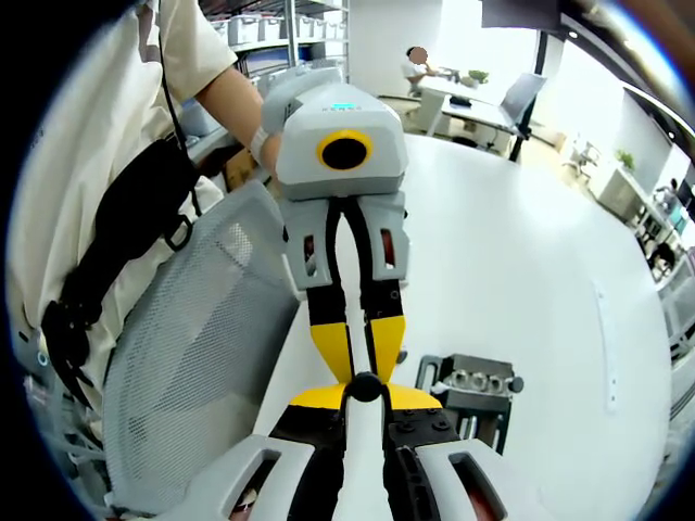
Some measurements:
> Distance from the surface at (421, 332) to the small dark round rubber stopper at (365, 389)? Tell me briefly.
Straight line: 18.7 centimeters.
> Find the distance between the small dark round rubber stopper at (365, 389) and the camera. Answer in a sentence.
It's about 12.1 centimeters away.
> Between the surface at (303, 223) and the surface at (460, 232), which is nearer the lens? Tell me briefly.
Should be the surface at (303, 223).
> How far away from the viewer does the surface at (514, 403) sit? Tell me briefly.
22.3 centimeters.
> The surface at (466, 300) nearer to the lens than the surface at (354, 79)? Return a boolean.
true
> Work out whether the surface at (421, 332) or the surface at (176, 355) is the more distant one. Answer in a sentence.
It's the surface at (421, 332).
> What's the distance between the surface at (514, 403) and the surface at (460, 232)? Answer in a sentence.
I get 30.1 centimeters.
